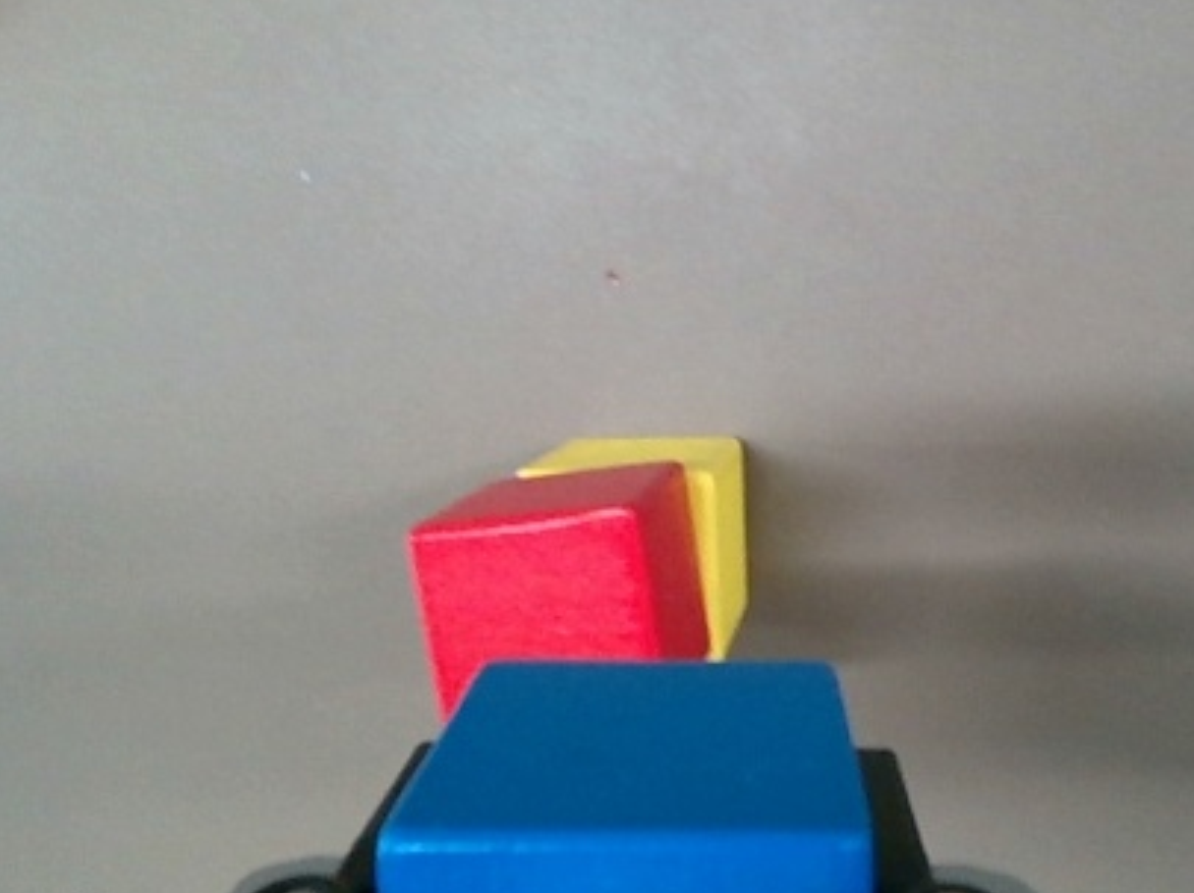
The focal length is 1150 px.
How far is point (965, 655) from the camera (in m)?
0.32
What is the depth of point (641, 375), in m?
0.32
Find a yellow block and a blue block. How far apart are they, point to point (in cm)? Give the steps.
Yellow block: pixel (714, 458), depth ≈ 30.2 cm
Blue block: pixel (629, 856), depth ≈ 11.0 cm
Gap in the image plane ≈ 2.9 cm
Depth gap = 30.2 - 11.0 = 19.2 cm
Straight-line distance = √(gap in the image plane² + depth gap²) = √(2.9² + 19.2²) = 19.4 cm
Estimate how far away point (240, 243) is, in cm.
33.3
